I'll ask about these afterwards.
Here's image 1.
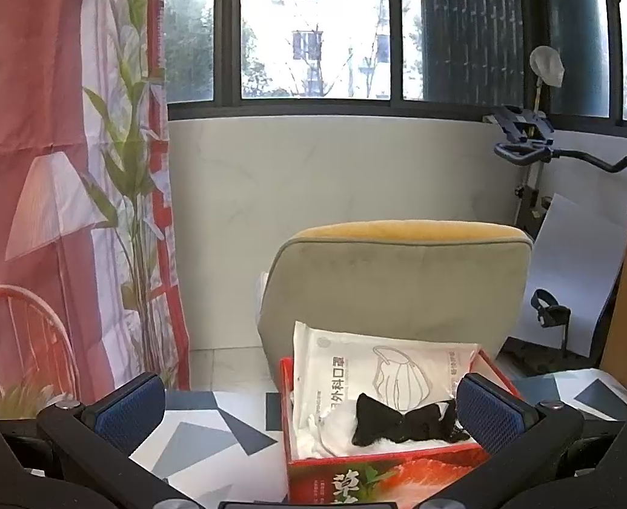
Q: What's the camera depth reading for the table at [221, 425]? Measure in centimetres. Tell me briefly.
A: Somewhere near 62.7 centimeters.
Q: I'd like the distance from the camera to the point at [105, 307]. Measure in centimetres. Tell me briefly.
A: Roughly 68.1 centimeters.
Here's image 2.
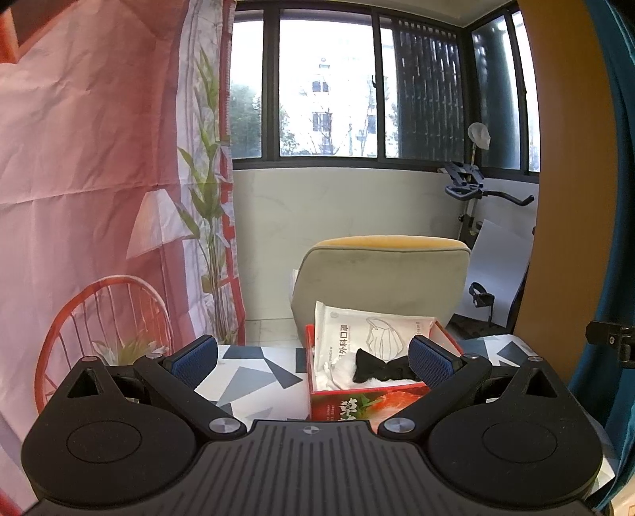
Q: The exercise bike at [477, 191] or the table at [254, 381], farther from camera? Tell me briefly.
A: I'd go with the exercise bike.
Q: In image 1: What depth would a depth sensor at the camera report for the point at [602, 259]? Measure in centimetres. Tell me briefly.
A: Its depth is about 122.0 centimeters.
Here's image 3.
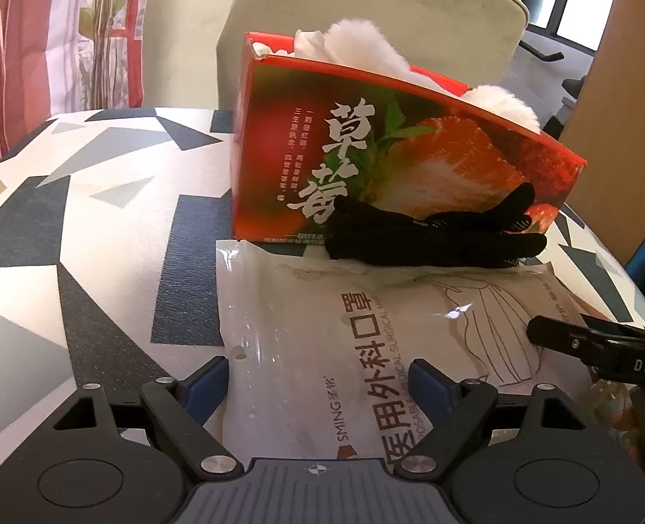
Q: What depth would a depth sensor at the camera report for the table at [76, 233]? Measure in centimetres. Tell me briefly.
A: 18.7 centimeters, roughly.
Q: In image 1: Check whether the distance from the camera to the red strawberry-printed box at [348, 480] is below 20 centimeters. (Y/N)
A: N
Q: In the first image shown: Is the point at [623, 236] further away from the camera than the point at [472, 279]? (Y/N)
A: Y
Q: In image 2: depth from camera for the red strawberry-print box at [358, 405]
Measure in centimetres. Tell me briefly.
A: Its depth is about 40.9 centimeters.
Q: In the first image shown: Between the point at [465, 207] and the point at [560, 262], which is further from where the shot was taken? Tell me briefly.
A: It's the point at [465, 207].
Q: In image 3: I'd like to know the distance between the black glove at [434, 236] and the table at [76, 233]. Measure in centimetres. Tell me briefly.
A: I get 24.7 centimeters.
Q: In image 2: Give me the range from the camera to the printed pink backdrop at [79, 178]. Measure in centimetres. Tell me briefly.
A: About 35.8 centimeters.
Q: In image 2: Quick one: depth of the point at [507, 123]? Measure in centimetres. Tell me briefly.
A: Looks like 134.5 centimeters.
